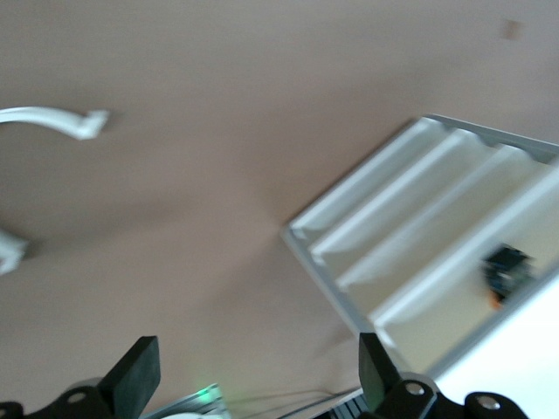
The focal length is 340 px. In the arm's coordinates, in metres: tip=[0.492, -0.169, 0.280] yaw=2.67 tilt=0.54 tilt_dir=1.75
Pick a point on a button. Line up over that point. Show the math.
Button: pixel (507, 271)
Going straight down, the gripper lands at: (188, 157)
Error right in the image ≈ 0.247 m
Error up in the image ≈ -0.069 m
Image right, in the arm's axes = (cos(yaw), sin(yaw)) = (cos(2.67), sin(2.67)) = (-0.891, 0.454)
Image up, in the arm's axes = (-sin(yaw), cos(yaw)) = (-0.454, -0.891)
Move = error right × image right + error up × image up = 0.247 × (-0.891, 0.454) + (-0.069) × (-0.454, -0.891) = (-0.189, 0.174) m
Goal = tip + move = (0.492, -0.169) + (-0.189, 0.174) = (0.303, 0.005) m
Distance to move = √((-0.189)² + 0.174²) = 0.257 m
Lined up to begin with (within 0.02 m)? 0.257 ≥ 0.02, so no
